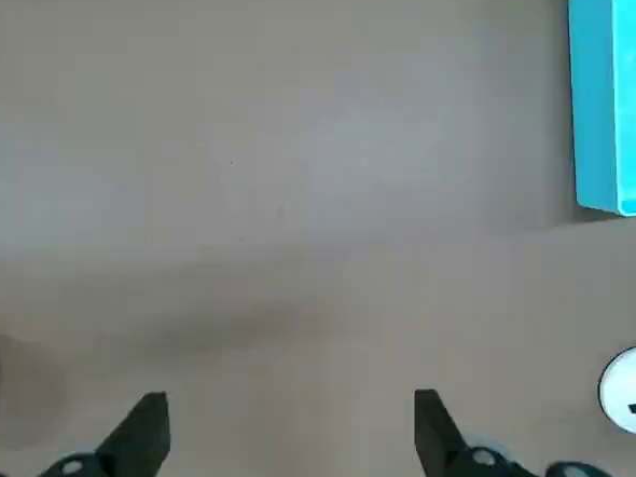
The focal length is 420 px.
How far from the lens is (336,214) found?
0.58 metres

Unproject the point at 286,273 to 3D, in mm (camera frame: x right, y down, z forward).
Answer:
(-45, 50, 593)

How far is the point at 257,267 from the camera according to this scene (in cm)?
59.2

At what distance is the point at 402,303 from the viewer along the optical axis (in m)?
0.60

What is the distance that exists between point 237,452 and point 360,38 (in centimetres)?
62.3

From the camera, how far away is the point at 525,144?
22.27 inches

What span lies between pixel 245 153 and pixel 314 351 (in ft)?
0.98

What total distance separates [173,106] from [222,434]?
0.48 meters

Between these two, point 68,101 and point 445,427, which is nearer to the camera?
point 445,427

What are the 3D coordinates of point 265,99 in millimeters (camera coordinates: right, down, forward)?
(-71, -187, 567)

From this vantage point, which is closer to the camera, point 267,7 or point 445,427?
point 445,427

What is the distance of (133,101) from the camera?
567mm

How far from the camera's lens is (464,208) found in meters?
0.58

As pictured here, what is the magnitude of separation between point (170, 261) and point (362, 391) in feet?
1.10

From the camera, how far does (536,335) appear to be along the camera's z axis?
0.60m

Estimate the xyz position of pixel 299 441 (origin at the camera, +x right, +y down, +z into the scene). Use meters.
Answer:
(-0.029, 0.308, 0.625)

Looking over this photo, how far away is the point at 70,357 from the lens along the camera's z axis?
0.61 m

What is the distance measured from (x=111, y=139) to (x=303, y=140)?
263 millimetres

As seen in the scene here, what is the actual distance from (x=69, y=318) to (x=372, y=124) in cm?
51.5

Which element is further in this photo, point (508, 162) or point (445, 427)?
point (508, 162)

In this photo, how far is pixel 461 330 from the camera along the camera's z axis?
59.9 cm
